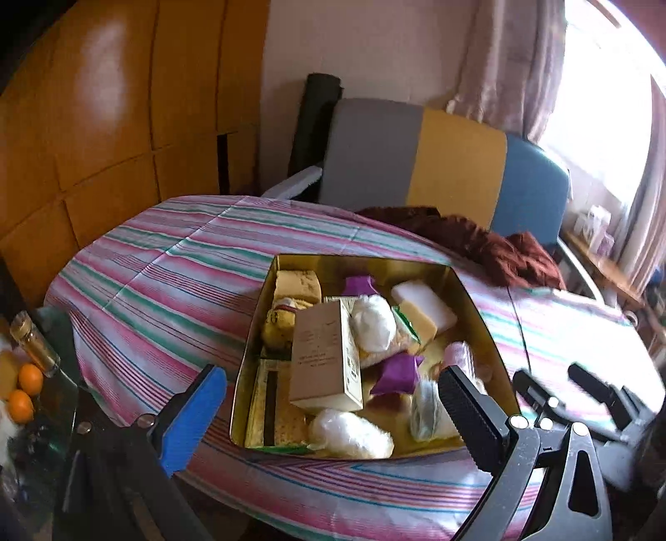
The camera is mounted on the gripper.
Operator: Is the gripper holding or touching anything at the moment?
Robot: No, the dark gripper jaws look open and empty.
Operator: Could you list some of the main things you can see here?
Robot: Tray of assorted items, striped cloth, chair, curtains, oranges
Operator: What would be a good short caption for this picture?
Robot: Tray of assorted items on a striped cloth
Operator: is the point at <325, 358> closer than 10 cm to the camera
Yes or no?
Robot: No.
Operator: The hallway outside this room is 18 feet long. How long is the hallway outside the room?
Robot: The hallway is 18 feet long.
